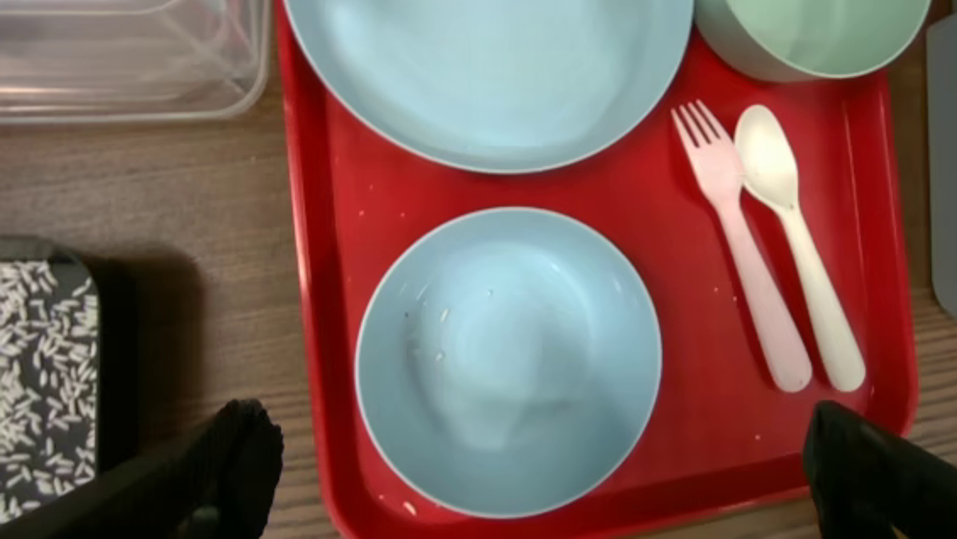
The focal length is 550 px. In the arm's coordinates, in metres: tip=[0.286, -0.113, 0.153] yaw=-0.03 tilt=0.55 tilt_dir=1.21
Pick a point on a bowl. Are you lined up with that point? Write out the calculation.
Bowl: at (510, 360)
Going straight down, the gripper lands at: (471, 330)
Gap right in the image ≈ 0.018 m
Gap up in the image ≈ -0.014 m
Image right, in the arm's axes = (cos(yaw), sin(yaw)) = (cos(-0.03), sin(-0.03)) = (1.000, -0.030)
Image up, in the arm's axes = (-sin(yaw), cos(yaw)) = (0.030, 1.000)
Move = gap right × image right + gap up × image up = 0.018 × (1.000, -0.030) + (-0.014) × (0.030, 1.000) = (0.018, -0.015) m
Target = tip + move = (0.286, -0.113) + (0.018, -0.015) = (0.304, -0.128) m
Distance to move = √(0.018² + (-0.015)²) = 0.023 m
Lined up (within 0.02 m)? 0.023 ≥ 0.02, so no
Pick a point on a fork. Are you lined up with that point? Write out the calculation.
Fork: at (705, 139)
Going straight down, the gripper lands at: (471, 330)
Gap right in the image ≈ 0.115 m
Gap up in the image ≈ 0.094 m
Image right, in the arm's axes = (cos(yaw), sin(yaw)) = (cos(-0.03), sin(-0.03)) = (1.000, -0.030)
Image up, in the arm's axes = (-sin(yaw), cos(yaw)) = (0.030, 1.000)
Move = gap right × image right + gap up × image up = 0.115 × (1.000, -0.030) + 0.094 × (0.030, 1.000) = (0.118, 0.091) m
Target = tip + move = (0.286, -0.113) + (0.118, 0.091) = (0.404, -0.022) m
Distance to move = √(0.118² + 0.091²) = 0.149 m
Lined up (within 0.02 m)? 0.149 ≥ 0.02, so no
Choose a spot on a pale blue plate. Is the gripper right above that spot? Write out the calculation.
Pale blue plate: at (495, 38)
Going straight down, the gripper lands at: (471, 330)
Gap right in the image ≈ 0.009 m
Gap up in the image ≈ 0.138 m
Image right, in the arm's axes = (cos(yaw), sin(yaw)) = (cos(-0.03), sin(-0.03)) = (1.000, -0.030)
Image up, in the arm's axes = (-sin(yaw), cos(yaw)) = (0.030, 1.000)
Move = gap right × image right + gap up × image up = 0.009 × (1.000, -0.030) + 0.138 × (0.030, 1.000) = (0.013, 0.138) m
Target = tip + move = (0.286, -0.113) + (0.013, 0.138) = (0.299, 0.025) m
Distance to move = √(0.013² + 0.138²) = 0.139 m
Lined up (within 0.02 m)? 0.139 ≥ 0.02, so no
